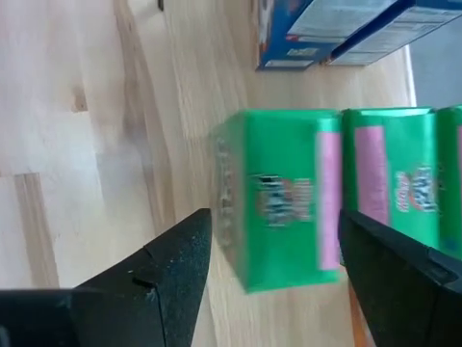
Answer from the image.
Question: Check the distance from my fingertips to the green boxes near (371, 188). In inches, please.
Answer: 1.8

